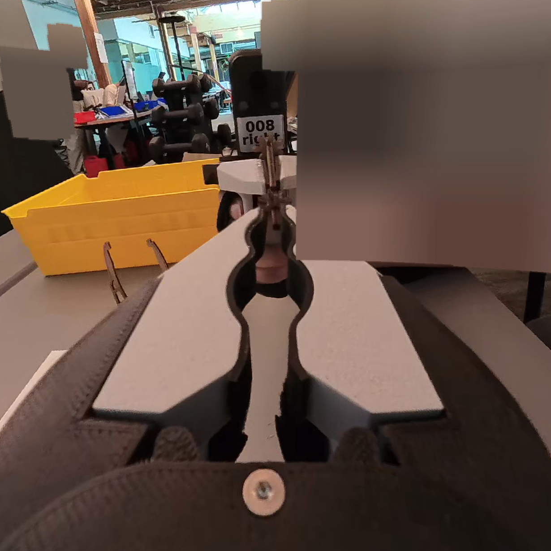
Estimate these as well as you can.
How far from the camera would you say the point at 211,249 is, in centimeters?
Around 10.7 centimeters.
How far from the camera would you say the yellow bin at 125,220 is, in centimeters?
Around 46.0 centimeters.
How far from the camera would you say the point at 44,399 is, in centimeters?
Around 6.9 centimeters.
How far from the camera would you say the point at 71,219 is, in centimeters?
Around 45.6 centimeters.
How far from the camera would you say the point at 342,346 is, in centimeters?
Around 7.8 centimeters.
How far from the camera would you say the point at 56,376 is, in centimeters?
Around 7.3 centimeters.
